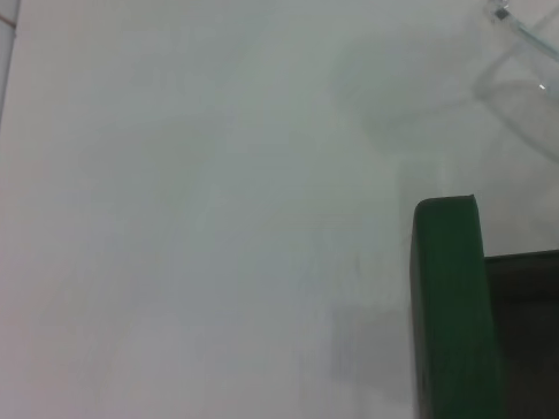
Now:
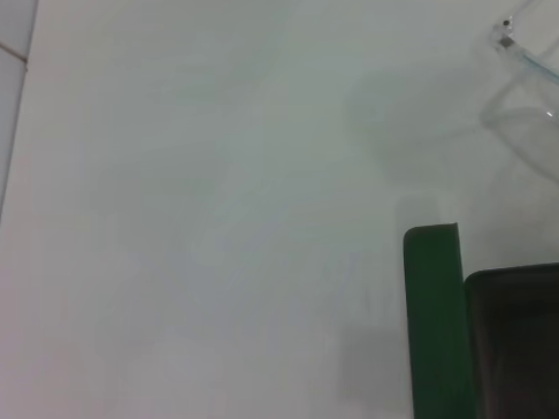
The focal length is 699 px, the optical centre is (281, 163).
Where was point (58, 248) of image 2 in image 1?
[49, 216]
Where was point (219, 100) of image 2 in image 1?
[211, 69]
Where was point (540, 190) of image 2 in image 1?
[530, 162]
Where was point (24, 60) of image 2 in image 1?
[13, 25]
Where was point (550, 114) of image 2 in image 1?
[542, 87]
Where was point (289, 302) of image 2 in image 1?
[281, 271]
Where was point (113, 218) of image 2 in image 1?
[105, 186]
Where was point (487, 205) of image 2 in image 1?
[478, 177]
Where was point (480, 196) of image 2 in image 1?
[471, 168]
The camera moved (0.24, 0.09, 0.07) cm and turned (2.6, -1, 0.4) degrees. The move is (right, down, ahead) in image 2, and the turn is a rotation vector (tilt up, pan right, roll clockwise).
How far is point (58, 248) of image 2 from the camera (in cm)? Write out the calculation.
In image 1: (49, 216)
Lens distortion: small
Without the rotation = (49, 216) rotated by (-2.6, 1, -0.4) degrees = (62, 249)
Parallax in x = 62 − 58 = 4 px, too small to triangulate
Depth by eye ≈ 39.0 cm
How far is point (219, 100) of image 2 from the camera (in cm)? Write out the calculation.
In image 1: (211, 69)
Lens distortion: small
Without the rotation = (211, 69) rotated by (-2.6, 1, -0.4) degrees = (223, 102)
Parallax in x = 223 − 219 = 4 px, too small to triangulate
Depth by eye ≈ 37.1 cm
